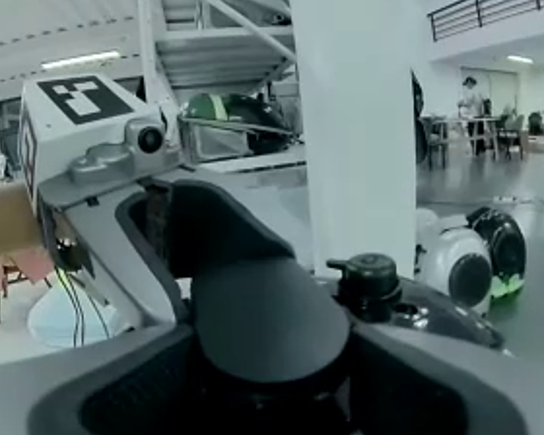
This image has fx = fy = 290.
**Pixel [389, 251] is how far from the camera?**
0.817 m

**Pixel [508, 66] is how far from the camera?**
5.029 m

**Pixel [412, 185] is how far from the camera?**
0.768 m

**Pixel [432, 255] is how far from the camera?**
0.933 m

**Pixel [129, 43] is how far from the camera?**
3.724 m

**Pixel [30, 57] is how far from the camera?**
3.258 m

